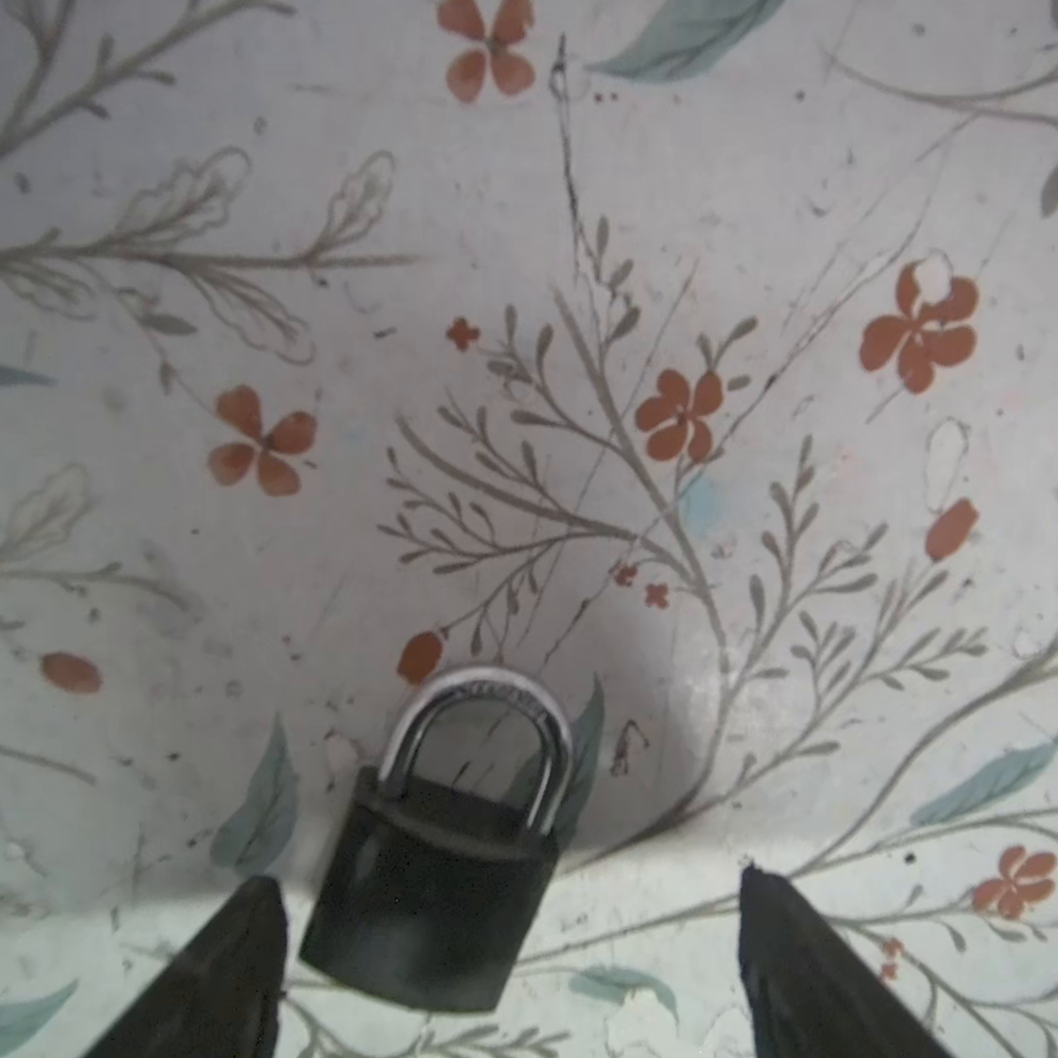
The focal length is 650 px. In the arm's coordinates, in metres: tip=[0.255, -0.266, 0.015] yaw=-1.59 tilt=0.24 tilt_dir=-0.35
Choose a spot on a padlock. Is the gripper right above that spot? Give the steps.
Padlock: at (443, 864)
Going straight down, the gripper lands at: (514, 905)
Offset right in the picture ≈ -0.010 m
Offset up in the picture ≈ 0.008 m
Picture right, in the arm's axes = (cos(yaw), sin(yaw)) = (cos(-1.59), sin(-1.59)) = (-0.019, -1.000)
Picture up, in the arm's axes = (-sin(yaw), cos(yaw)) = (1.000, -0.019)
Move = offset right * picture right + offset up * picture up = -0.010 * (-0.019, -1.000) + 0.008 * (1.000, -0.019) = (0.008, 0.010) m
New position = tip + move = (0.255, -0.266) + (0.008, 0.010) = (0.263, -0.256) m
Distance to move = sqrt(0.008^2 + 0.010^2) = 0.013 m
Lined up (within 0.02 m)? 0.013 < 0.02, so yes
